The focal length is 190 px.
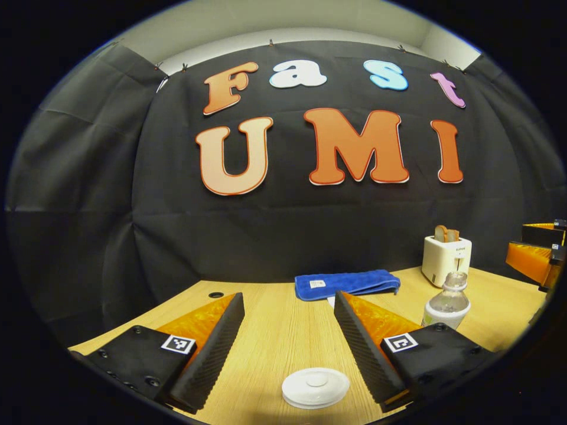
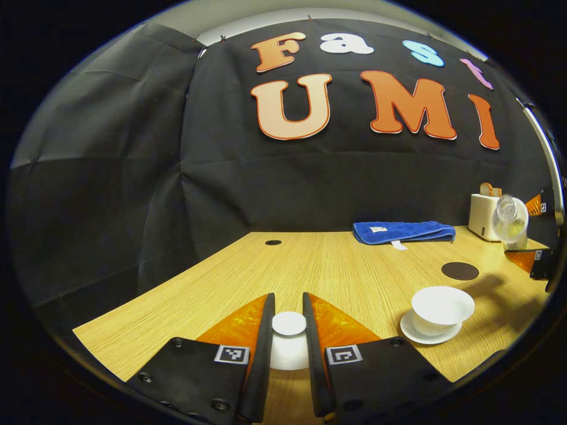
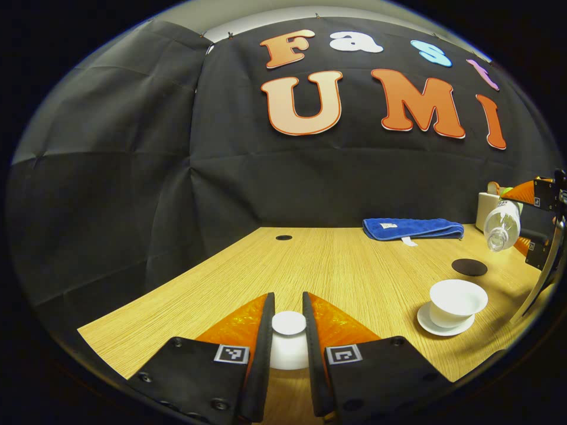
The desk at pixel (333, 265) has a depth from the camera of 410 mm.
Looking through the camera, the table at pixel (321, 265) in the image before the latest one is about 445 mm away.
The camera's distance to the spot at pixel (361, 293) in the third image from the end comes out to 512 mm.
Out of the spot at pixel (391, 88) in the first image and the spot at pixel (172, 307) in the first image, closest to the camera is the spot at pixel (172, 307) in the first image.
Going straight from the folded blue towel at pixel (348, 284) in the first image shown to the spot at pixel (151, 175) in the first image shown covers 924 mm.
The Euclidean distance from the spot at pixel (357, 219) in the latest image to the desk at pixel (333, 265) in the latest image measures 344 mm.
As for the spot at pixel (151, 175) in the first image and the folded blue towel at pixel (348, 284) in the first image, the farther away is the spot at pixel (151, 175) in the first image.
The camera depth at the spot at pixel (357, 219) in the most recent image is 690 mm.
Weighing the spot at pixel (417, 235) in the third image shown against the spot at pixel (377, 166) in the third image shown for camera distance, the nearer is the spot at pixel (417, 235) in the third image shown.
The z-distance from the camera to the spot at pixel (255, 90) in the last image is 647 mm.
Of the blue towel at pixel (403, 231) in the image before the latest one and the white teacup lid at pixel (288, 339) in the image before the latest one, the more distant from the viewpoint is the blue towel.
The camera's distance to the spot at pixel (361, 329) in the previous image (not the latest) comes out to 84 mm.
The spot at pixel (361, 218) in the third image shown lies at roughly 683 mm from the camera.
